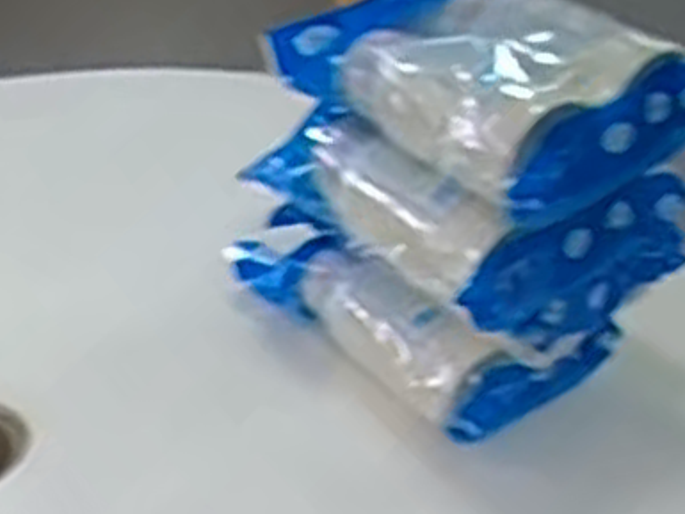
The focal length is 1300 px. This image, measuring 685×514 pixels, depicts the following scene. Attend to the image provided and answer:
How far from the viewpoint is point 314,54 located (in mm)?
860

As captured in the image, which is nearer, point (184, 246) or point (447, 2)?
point (447, 2)

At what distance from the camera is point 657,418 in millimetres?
889

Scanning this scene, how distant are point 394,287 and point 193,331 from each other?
0.142 metres

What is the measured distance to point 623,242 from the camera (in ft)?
2.695

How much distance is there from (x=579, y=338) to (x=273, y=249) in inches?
9.57

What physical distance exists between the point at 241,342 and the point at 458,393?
0.156m

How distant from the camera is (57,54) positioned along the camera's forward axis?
5.797ft

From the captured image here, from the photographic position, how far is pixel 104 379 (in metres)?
0.905

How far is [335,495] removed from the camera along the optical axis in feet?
2.614

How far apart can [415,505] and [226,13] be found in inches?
36.66

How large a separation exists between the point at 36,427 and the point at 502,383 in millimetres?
324

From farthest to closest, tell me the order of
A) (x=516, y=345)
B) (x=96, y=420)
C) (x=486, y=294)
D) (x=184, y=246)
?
(x=184, y=246) > (x=96, y=420) > (x=516, y=345) > (x=486, y=294)

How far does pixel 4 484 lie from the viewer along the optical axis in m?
0.901

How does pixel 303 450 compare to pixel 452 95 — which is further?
pixel 303 450

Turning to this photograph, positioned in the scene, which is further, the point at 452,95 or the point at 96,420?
the point at 96,420

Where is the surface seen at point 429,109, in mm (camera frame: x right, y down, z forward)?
(51, -87, 759)

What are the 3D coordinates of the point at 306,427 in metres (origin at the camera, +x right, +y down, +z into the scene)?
(-0.023, 0.111, 0.846)

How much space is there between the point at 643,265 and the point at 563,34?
7.41 inches

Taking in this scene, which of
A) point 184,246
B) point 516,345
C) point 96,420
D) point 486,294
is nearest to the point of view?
point 486,294

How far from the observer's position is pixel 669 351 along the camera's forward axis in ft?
3.027

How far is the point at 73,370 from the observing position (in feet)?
2.992

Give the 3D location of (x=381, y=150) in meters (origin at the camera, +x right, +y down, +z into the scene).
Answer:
(0.025, -0.067, 0.817)
